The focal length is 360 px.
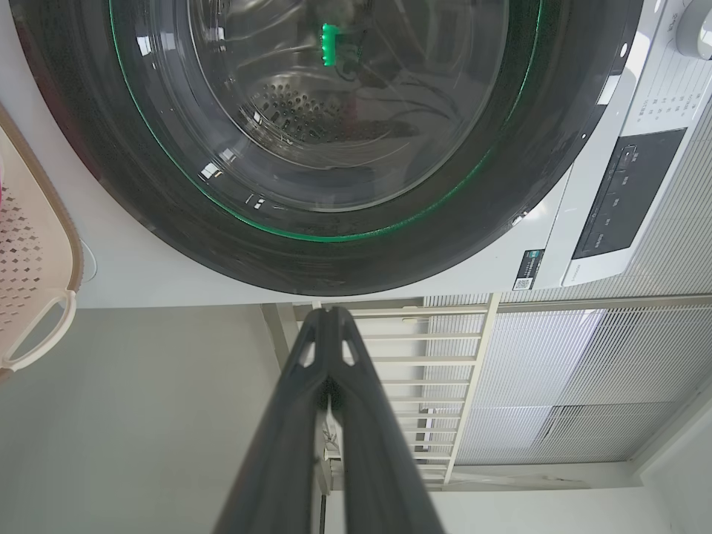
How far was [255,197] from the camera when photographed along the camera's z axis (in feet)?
1.34

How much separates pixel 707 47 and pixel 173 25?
20.76 inches

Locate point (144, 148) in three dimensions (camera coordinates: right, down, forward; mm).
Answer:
(-211, -119, 347)

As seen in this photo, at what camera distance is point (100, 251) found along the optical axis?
18.27 inches

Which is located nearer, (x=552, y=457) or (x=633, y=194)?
(x=633, y=194)

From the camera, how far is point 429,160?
403mm

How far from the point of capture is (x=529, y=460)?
262.8cm

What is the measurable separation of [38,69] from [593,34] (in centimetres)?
48.0

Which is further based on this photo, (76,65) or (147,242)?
(147,242)

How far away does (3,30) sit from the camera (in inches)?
12.32

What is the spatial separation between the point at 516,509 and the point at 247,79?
9.802ft

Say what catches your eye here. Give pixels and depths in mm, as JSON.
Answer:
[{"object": "cream basket", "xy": [38, 297], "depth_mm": 403}]

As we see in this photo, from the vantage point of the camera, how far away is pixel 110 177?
354mm

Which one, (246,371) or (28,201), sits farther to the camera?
(246,371)

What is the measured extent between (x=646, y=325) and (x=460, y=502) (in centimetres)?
168.5

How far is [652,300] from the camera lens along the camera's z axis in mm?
1732

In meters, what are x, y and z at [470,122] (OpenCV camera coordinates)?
(0.116, -0.146, 0.379)

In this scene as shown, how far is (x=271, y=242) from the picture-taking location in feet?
1.38
